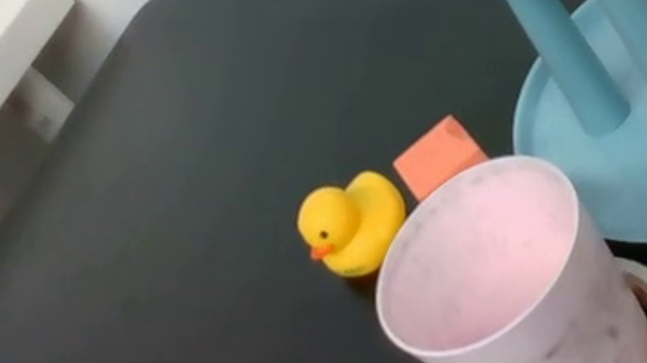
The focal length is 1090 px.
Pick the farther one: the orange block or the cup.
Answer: The orange block
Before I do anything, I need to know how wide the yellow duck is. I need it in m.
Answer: Approx. 0.045 meters
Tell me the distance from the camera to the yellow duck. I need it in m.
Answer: Approx. 0.485 meters
